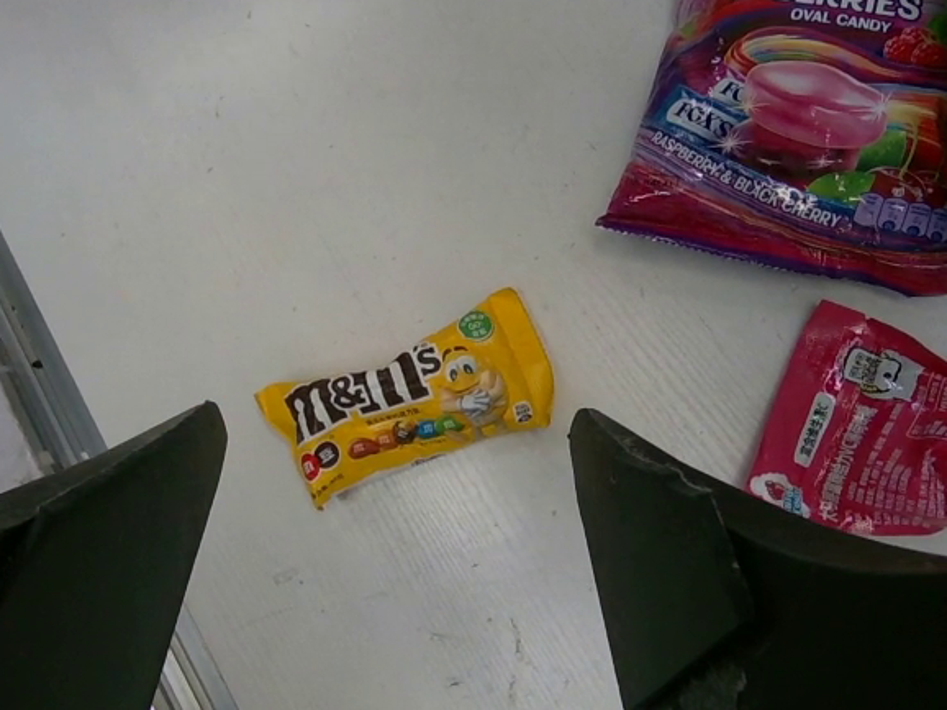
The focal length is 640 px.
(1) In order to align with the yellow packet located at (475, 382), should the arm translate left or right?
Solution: Right.
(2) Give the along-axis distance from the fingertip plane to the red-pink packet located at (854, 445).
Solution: 5.0 centimetres.
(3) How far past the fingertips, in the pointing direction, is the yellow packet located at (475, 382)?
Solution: 8.4 centimetres.
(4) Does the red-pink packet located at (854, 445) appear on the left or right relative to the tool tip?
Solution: Right.
